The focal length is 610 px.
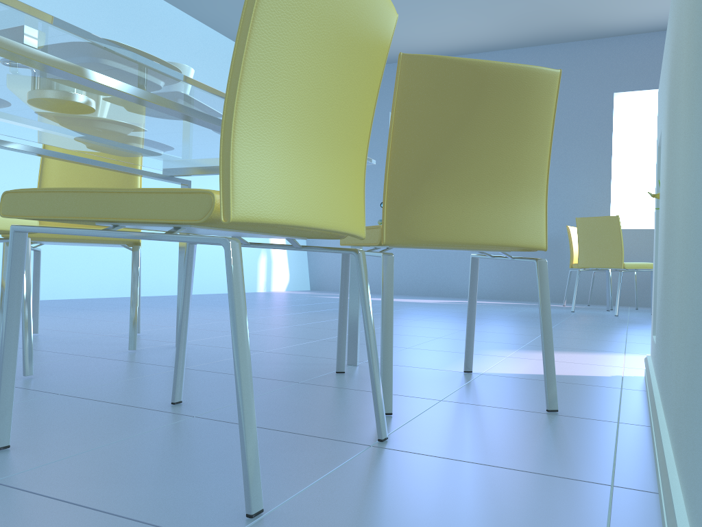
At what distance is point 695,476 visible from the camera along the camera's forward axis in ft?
1.66

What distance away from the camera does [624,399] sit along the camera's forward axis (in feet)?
4.56

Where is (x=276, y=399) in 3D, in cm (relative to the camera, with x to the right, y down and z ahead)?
(-16, 29, 128)

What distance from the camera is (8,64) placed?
36.9 inches

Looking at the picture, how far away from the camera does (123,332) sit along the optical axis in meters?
2.37

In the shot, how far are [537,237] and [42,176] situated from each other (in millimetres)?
1756

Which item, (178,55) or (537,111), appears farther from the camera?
(178,55)

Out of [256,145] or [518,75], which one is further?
[518,75]

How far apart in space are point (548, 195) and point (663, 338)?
16.6ft

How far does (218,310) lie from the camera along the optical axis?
3.61 meters

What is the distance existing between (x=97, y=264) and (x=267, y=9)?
407 centimetres

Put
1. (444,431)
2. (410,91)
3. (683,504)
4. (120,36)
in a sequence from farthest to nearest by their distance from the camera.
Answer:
(120,36), (410,91), (444,431), (683,504)

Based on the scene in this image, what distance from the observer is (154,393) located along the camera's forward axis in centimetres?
130

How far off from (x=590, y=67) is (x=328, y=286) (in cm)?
347

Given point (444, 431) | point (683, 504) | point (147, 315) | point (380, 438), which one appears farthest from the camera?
point (147, 315)

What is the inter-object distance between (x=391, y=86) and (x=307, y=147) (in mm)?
6057

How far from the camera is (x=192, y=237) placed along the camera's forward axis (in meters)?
0.73

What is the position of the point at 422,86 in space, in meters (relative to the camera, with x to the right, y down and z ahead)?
(0.14, -0.34, 1.18)

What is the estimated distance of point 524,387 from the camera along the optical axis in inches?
59.1

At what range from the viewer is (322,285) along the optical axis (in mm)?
6902

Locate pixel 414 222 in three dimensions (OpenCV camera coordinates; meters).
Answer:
(0.13, -0.08, 1.22)

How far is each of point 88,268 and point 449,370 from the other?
3.38 meters

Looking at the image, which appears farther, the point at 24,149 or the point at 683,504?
the point at 24,149
